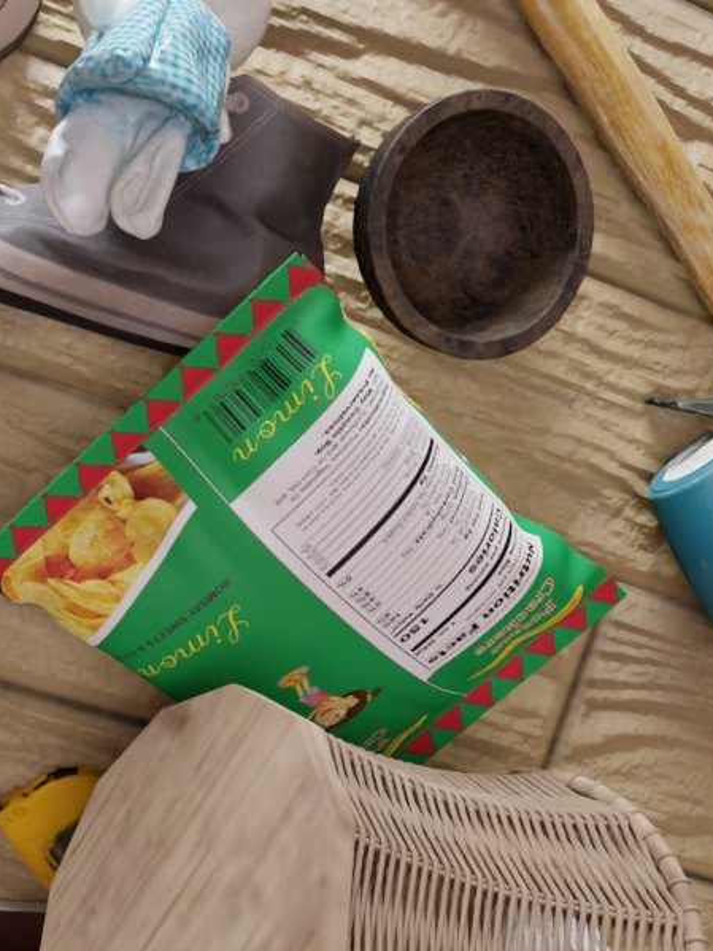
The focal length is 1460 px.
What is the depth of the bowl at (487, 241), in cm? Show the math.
Edges: (476, 88), (476, 360)
True size ≈ 12.9 cm
Apparent size = 360 - 88 = 272 px
Distance = focal length × true size / apparent size = 1460 × 12.9 / 272 = 69.2 cm
